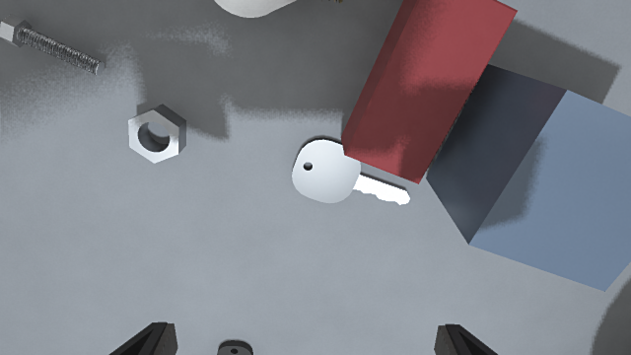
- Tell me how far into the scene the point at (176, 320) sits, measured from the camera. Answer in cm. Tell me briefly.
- 20.2 centimeters, roughly.
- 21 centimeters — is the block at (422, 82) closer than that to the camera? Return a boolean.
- true
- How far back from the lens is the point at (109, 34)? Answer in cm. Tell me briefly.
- Somewhere near 14.6 centimeters.
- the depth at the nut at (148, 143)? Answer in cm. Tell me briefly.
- Somewhere near 15.7 centimeters.
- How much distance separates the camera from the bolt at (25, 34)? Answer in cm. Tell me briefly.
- Around 13.9 centimeters.
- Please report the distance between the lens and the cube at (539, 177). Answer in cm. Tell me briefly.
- 11.3 centimeters from the camera.
